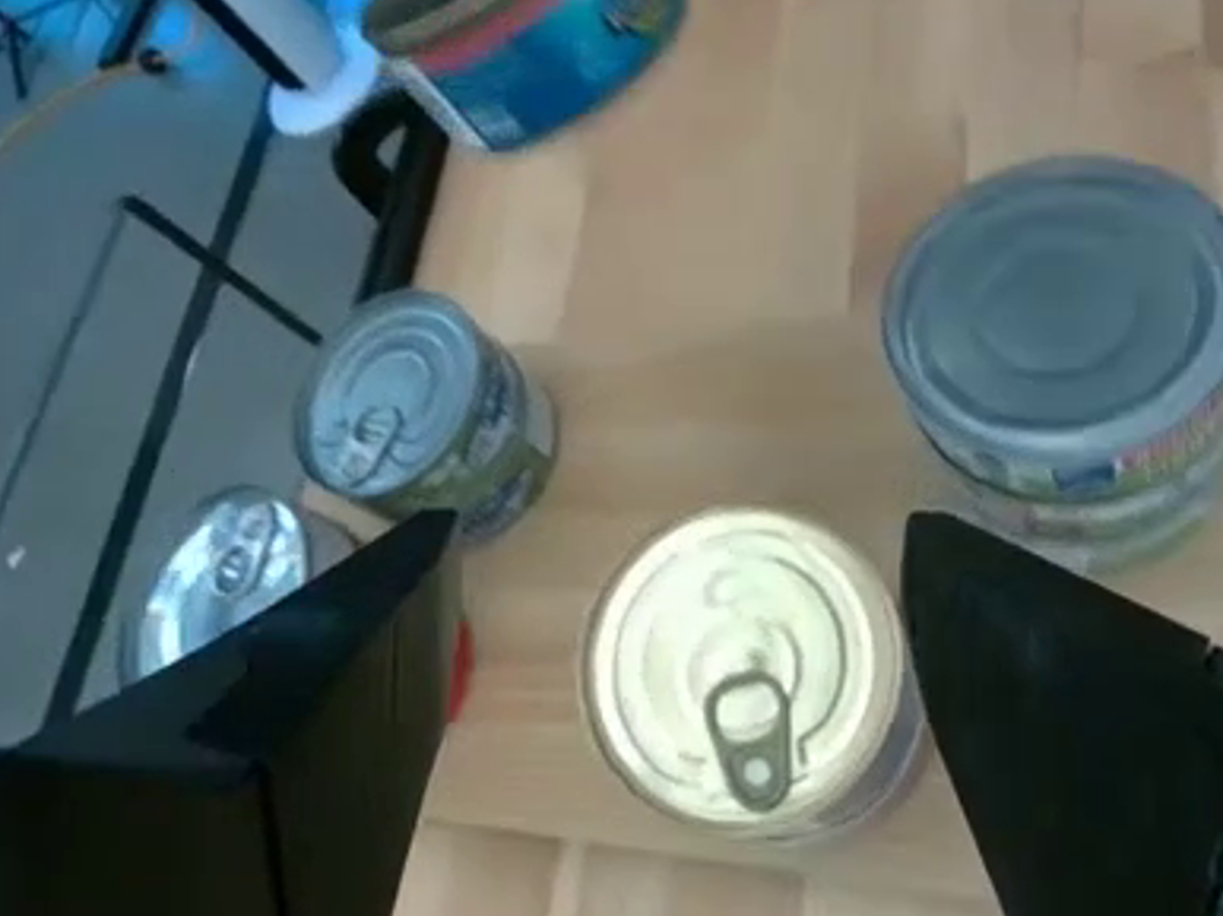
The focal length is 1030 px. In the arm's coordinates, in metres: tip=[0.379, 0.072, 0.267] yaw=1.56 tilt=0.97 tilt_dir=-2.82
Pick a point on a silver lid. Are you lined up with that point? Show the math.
Silver lid: at (1072, 280)
Spot straight below the gripper: (1003, 863)
Gap right in the image ≈ 0.057 m
Gap up in the image ≈ 0.118 m
Image right, in the arm's axes = (cos(yaw), sin(yaw)) = (cos(1.56), sin(1.56)) = (0.011, 1.000)
Image up, in the arm's axes = (-sin(yaw), cos(yaw)) = (-1.000, 0.011)
Move = gap right × image right + gap up × image up = 0.057 × (0.011, 1.000) + 0.118 × (-1.000, 0.011) = (-0.117, 0.058) m
New position = tip + move = (0.379, 0.072) + (-0.117, 0.058) = (0.262, 0.130) m
Distance to move = √((-0.117)² + 0.058²) = 0.131 m
Lined up (within 0.02 m)? 0.131 ≥ 0.02, so no
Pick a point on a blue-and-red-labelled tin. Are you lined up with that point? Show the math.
Blue-and-red-labelled tin: at (524, 14)
Spot straight below the gripper: (1003, 863)
Gap right in the image ≈ -0.050 m
Gap up in the image ≈ 0.166 m
Image right, in the arm's axes = (cos(yaw), sin(yaw)) = (cos(1.56), sin(1.56)) = (0.011, 1.000)
Image up, in the arm's axes = (-sin(yaw), cos(yaw)) = (-1.000, 0.011)
Move = gap right × image right + gap up × image up = -0.050 × (0.011, 1.000) + 0.166 × (-1.000, 0.011) = (-0.167, -0.048) m
New position = tip + move = (0.379, 0.072) + (-0.167, -0.048) = (0.212, 0.024) m
Distance to move = √((-0.167)² + (-0.048)²) = 0.174 m
Lined up (within 0.02 m)? 0.174 ≥ 0.02, so no
